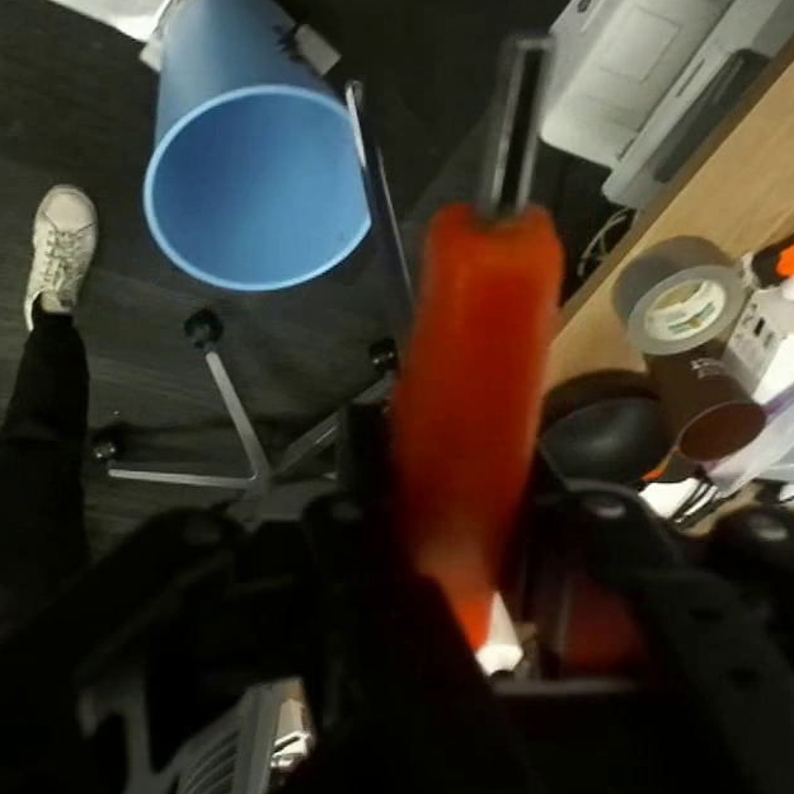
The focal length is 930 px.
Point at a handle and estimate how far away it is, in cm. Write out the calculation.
Position in the image: (478, 379)
Edge pixels: (390, 408), (535, 434)
Span in the image = √((535 − 390)² + (434 − 408)²) = 147 px
Physical span ≈ 2.1 cm
Distance = focal length × physical span ÷ span in the image = 930 × 2.1 ÷ 147 = 13.3 cm
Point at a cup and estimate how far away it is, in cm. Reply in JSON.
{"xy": [257, 183], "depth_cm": 40.9}
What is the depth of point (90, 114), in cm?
50.9
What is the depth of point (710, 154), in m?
0.790
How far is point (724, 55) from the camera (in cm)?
119.7
